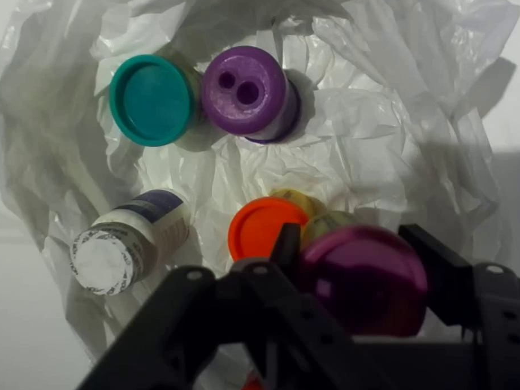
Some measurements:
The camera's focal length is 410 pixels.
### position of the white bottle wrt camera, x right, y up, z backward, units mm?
(-78, -24, -241)

